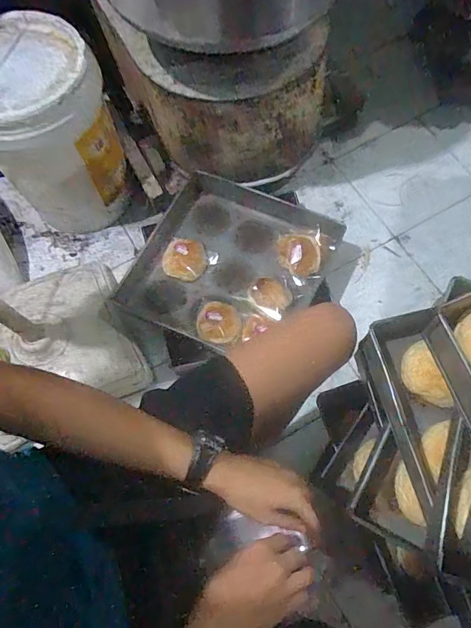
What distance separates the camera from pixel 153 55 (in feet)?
2.92

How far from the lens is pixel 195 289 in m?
0.99

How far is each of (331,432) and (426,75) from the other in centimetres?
102.4

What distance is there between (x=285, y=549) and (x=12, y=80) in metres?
0.90

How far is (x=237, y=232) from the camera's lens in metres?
1.07

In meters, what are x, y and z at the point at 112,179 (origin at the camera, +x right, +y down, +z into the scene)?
(-0.275, -0.301, 1.028)

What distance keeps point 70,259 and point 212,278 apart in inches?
14.37

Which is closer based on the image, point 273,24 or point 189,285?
point 273,24

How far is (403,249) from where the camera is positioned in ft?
3.56

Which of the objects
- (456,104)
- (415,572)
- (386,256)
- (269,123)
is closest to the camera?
(415,572)

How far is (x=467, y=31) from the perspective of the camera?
1.10 meters

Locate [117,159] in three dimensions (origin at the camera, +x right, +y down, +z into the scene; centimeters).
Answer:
(-25.6, -33.6, 100.4)

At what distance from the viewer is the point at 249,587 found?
1.251 ft

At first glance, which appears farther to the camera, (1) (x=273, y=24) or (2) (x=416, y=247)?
(2) (x=416, y=247)

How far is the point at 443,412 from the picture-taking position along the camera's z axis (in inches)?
21.55

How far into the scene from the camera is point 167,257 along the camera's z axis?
999 mm

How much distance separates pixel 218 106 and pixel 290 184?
0.983 feet

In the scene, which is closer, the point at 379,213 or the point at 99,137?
the point at 99,137

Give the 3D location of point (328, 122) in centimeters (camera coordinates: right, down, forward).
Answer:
(26.1, -51.9, 120.7)

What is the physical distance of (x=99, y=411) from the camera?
44.0 centimetres

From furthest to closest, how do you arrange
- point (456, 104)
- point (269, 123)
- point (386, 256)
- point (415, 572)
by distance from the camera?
point (456, 104)
point (386, 256)
point (269, 123)
point (415, 572)

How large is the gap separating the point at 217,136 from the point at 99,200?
30.6cm

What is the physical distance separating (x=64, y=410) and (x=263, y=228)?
2.449ft
